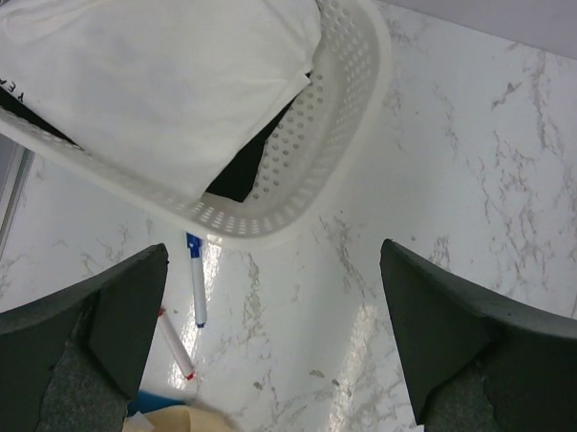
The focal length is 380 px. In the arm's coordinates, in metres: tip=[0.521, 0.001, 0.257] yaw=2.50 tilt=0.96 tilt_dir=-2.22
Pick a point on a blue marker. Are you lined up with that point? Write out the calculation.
Blue marker: at (198, 275)
Where the gripper would land, going straight down: (271, 242)
Error right in the image ~ -0.073 m
Error up in the image ~ -0.034 m
Image right, in the arm's axes = (cos(yaw), sin(yaw)) = (cos(2.50), sin(2.50)) = (-0.801, 0.598)
Image up, in the arm's axes = (-sin(yaw), cos(yaw)) = (-0.598, -0.801)
Move = error right * image right + error up * image up = -0.073 * (-0.801, 0.598) + (-0.034) * (-0.598, -0.801) = (0.079, -0.016) m
Goal = tip + move = (0.521, 0.001) + (0.079, -0.016) = (0.600, -0.015) m
Length of the move = sqrt(0.079**2 + (-0.016)**2) = 0.081 m
Lined up (within 0.02 m)? 0.081 >= 0.02, so no
